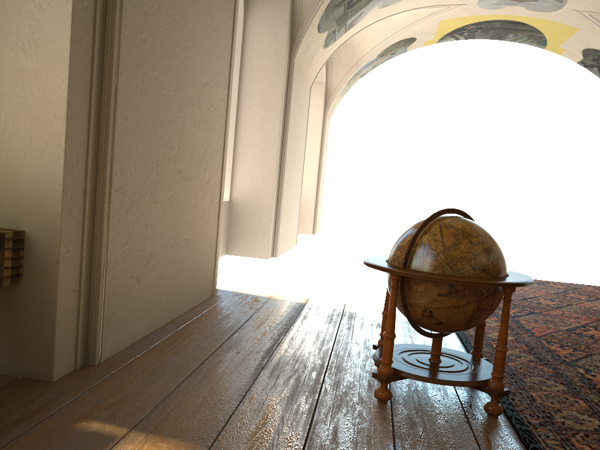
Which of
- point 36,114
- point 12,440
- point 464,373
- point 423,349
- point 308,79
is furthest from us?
point 308,79

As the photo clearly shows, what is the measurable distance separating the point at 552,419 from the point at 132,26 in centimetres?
426

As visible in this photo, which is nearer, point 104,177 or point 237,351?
point 104,177

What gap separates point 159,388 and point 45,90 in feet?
7.09

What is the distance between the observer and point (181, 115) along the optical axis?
18.4 ft

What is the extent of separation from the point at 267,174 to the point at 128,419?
8.52 meters

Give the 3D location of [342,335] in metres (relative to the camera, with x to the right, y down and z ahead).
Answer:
(0.45, 1.17, 5.85)

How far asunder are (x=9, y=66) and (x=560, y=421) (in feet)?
14.7

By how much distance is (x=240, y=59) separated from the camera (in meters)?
11.5

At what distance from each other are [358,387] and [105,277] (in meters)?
2.13

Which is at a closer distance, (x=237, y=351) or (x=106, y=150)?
(x=106, y=150)

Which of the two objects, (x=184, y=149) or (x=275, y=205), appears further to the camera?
(x=275, y=205)

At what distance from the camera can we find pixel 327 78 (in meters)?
19.2

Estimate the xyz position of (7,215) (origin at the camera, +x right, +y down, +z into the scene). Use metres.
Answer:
(-2.00, -0.06, 3.85)

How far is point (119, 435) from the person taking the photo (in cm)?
315

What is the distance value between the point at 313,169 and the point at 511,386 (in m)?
15.2

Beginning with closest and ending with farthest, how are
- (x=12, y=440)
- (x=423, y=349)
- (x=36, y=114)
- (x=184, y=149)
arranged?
(x=12, y=440), (x=36, y=114), (x=423, y=349), (x=184, y=149)

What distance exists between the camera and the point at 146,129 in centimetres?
481

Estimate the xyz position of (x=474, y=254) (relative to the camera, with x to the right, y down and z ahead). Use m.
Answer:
(1.22, 0.21, 3.91)

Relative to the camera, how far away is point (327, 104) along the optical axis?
64.1 ft

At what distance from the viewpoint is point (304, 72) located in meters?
13.4

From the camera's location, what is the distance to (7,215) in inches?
151

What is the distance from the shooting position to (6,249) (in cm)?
366
